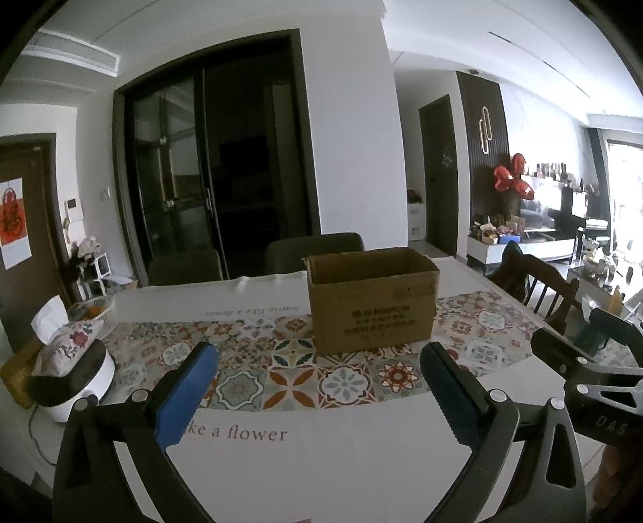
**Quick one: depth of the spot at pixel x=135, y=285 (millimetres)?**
1605

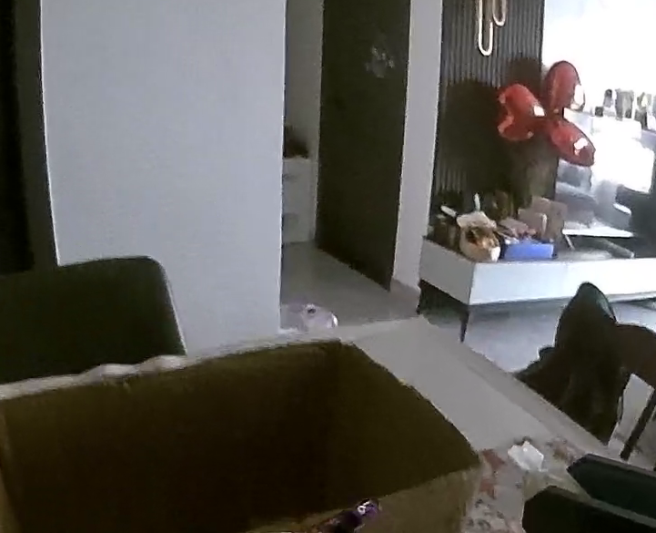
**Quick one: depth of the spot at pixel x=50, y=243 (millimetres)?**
1243

